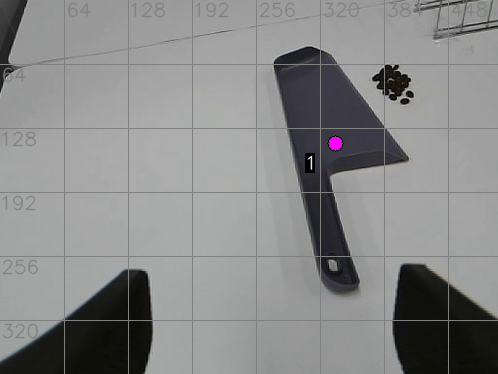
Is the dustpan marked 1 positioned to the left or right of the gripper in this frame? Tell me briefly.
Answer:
Right, that's it.
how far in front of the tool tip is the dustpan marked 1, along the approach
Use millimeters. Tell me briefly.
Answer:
Close to 388 millimetres.
